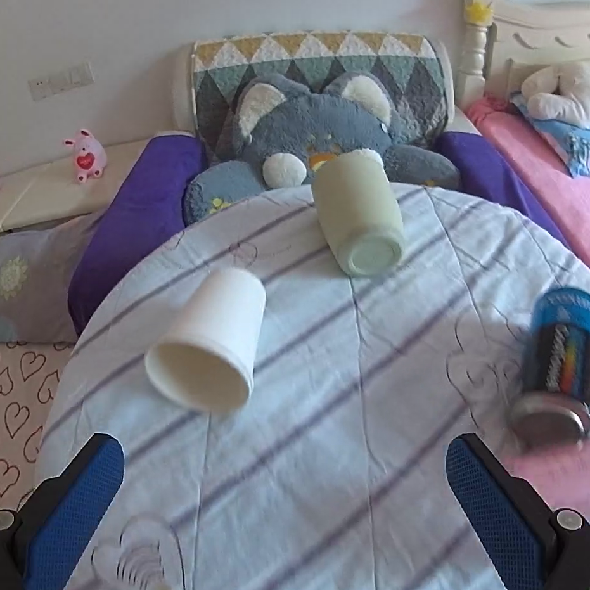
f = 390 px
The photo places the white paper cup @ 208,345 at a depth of 22.4cm.
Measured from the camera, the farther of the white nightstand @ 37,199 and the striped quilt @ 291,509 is the white nightstand.
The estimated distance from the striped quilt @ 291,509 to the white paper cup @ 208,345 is 11.5cm.
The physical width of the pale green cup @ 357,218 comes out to 7.3cm.
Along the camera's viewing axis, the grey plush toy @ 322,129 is 80.4cm out.
